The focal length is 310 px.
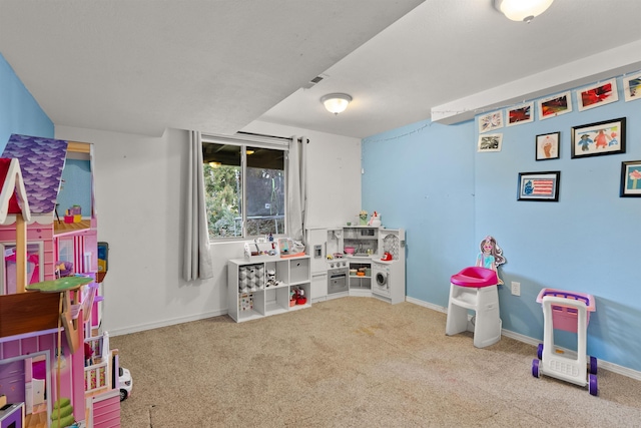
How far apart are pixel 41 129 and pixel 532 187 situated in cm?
418

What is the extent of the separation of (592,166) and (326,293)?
3.22 metres

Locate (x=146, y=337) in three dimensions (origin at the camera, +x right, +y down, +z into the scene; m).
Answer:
(-1.74, 1.23, 3.14)

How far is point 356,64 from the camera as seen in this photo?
2.55m

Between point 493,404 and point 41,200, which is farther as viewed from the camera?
point 493,404

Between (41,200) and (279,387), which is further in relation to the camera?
(279,387)

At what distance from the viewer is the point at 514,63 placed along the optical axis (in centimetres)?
255

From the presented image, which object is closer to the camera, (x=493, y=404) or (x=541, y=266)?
(x=493, y=404)

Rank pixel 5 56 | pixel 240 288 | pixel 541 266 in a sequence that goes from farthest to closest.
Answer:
pixel 240 288 → pixel 541 266 → pixel 5 56

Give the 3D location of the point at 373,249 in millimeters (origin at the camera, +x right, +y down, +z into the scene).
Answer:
(814, 543, 4852)

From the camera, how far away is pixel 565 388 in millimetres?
2242

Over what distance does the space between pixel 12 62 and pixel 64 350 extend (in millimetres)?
1601

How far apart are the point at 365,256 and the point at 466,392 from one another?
2.64 m

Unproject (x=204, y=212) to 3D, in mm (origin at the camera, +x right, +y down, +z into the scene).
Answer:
(-1312, -11, 3553)

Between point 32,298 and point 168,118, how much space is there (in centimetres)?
208

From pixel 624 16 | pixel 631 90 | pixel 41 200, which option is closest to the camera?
pixel 41 200

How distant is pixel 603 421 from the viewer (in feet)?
6.20

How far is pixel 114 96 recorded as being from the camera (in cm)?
210

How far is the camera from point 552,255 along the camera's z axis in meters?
2.84

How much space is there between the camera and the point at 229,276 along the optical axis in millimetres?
3785

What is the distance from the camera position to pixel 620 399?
82.9 inches

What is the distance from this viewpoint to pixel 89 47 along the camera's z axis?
1.46 m

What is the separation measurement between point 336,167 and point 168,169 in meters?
2.37
